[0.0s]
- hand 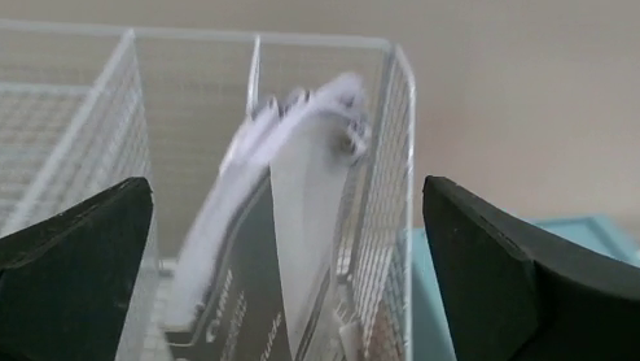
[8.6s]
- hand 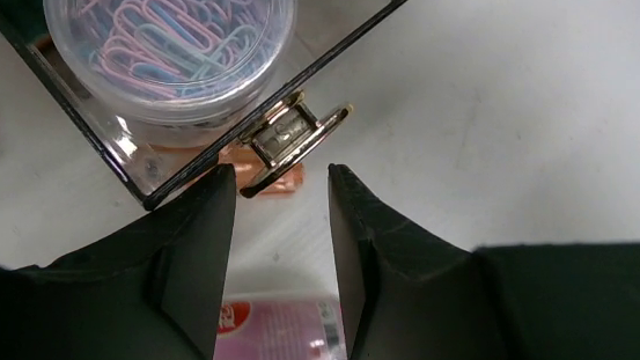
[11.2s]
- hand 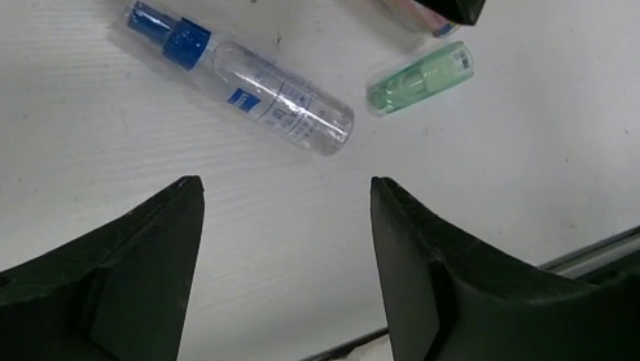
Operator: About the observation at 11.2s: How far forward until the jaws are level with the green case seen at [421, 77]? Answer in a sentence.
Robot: The fingertips would draw level with the green case seen at [421, 77] after a forward move of 15.2 centimeters.
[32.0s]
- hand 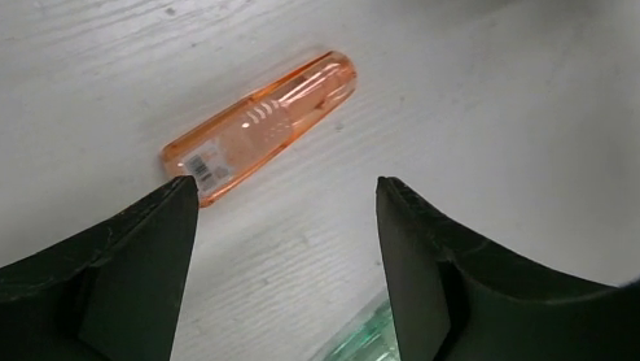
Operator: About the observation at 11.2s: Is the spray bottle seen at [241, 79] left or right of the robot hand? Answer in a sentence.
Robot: Relative to the gripper, the spray bottle seen at [241, 79] is on the left.
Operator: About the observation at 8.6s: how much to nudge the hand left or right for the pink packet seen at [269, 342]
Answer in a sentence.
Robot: The left/right gap between the gripper fingers and the pink packet seen at [269, 342] measures 0.5 centimeters left.
